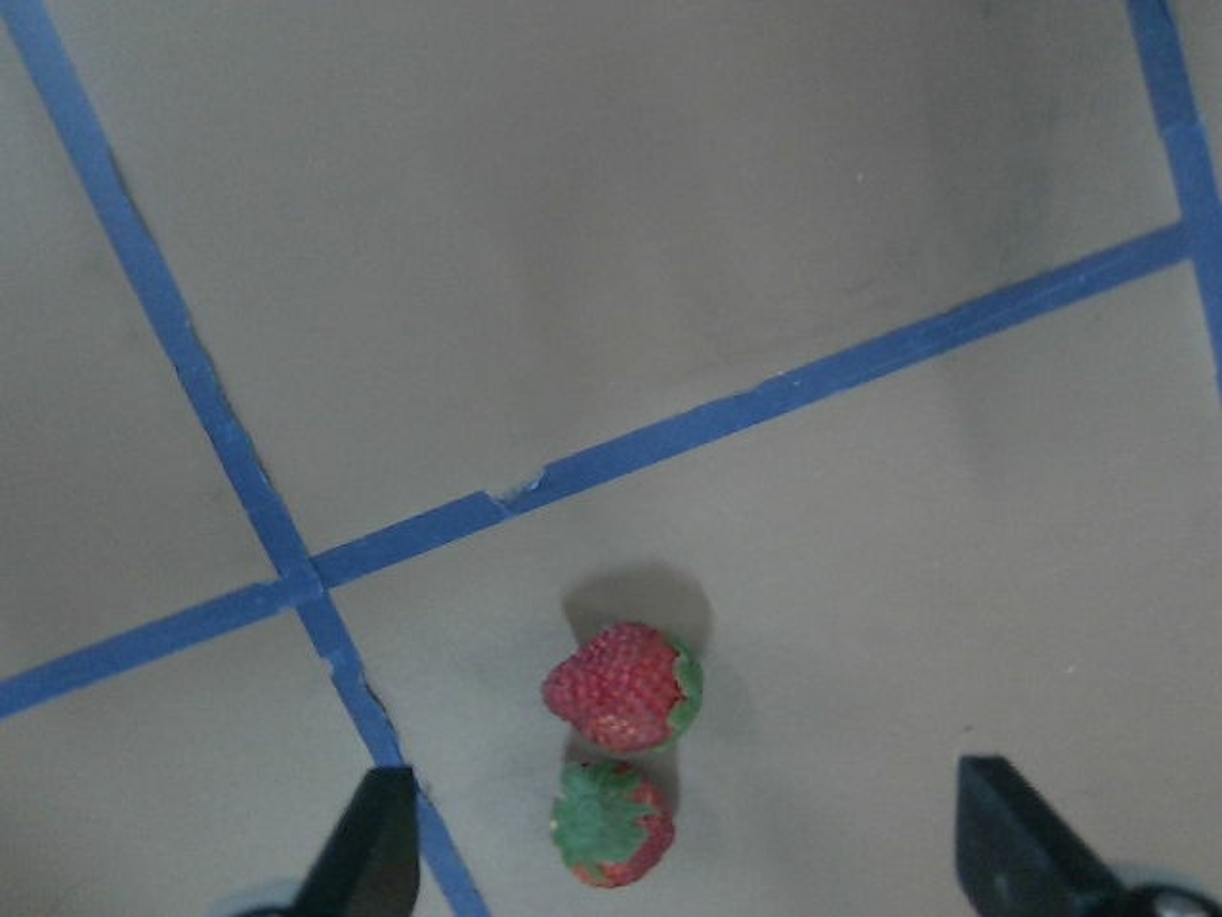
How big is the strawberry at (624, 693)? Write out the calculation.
Physical size ≈ 3.2 cm
Endpoints: (584, 734), (678, 640)
Size in the image = √((678 - 584)² + (734 - 640)²) = 133 px
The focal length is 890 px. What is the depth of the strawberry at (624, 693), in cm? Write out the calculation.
Depth = focal length × physical size / size in the image = 890 × 3.2 / 133 = 21.4 cm
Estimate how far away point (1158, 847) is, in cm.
25.5
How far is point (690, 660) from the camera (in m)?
0.22
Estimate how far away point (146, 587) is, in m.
0.23
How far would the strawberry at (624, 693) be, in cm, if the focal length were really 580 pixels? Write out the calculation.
Depth = focal length × physical size / size in the image = 580 × 3.2 / 133 = 14.0 cm
